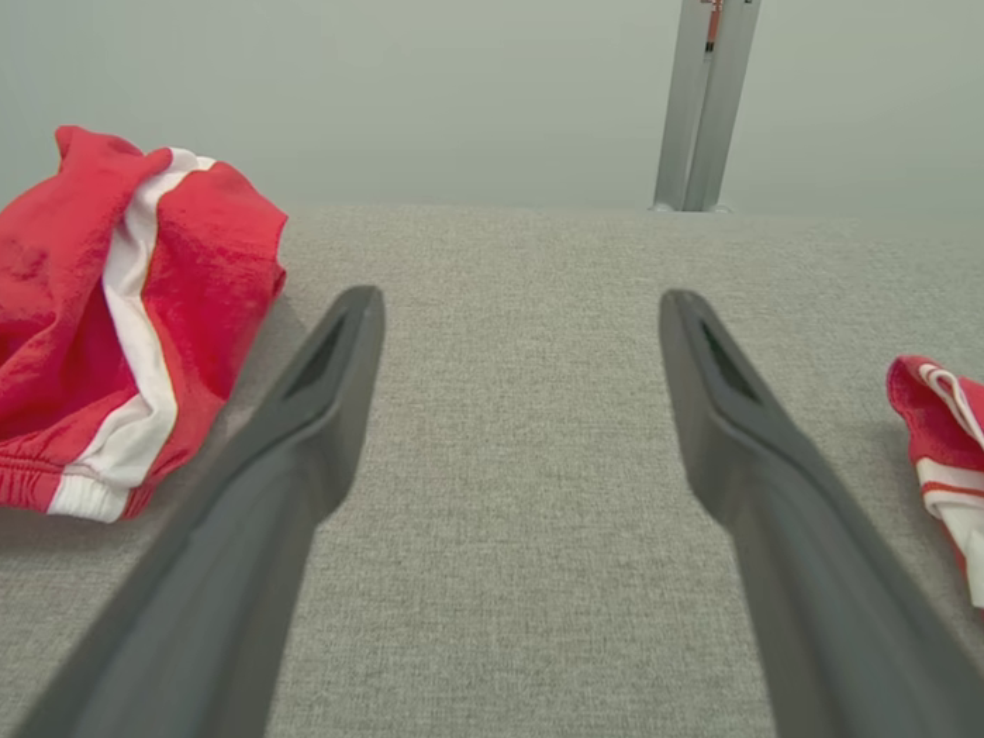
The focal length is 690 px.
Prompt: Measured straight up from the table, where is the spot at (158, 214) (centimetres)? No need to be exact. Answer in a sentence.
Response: Measured up from the table, the spot at (158, 214) is at 8 cm.

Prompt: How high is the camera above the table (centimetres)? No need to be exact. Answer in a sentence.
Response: The lens's height over the table is 21 cm.

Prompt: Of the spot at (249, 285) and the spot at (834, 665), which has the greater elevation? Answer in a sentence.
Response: The one that's higher is the spot at (834, 665).

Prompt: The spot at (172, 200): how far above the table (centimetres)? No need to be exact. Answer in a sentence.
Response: The spot at (172, 200) is 8 cm above the table.

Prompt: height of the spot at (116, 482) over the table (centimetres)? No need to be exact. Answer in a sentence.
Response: The spot at (116, 482) is 3 cm above the table.

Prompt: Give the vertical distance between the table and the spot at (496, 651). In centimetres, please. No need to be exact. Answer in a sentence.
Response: Relative to the table, the height of the spot at (496, 651) is 0 cm.

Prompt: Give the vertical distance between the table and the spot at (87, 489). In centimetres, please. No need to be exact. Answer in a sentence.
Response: Relative to the table, the height of the spot at (87, 489) is 3 cm.

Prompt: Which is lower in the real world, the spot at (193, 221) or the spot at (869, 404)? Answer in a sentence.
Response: The one that's lower is the spot at (869, 404).

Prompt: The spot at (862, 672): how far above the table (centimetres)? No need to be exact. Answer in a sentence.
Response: Relative to the table, the height of the spot at (862, 672) is 15 cm.

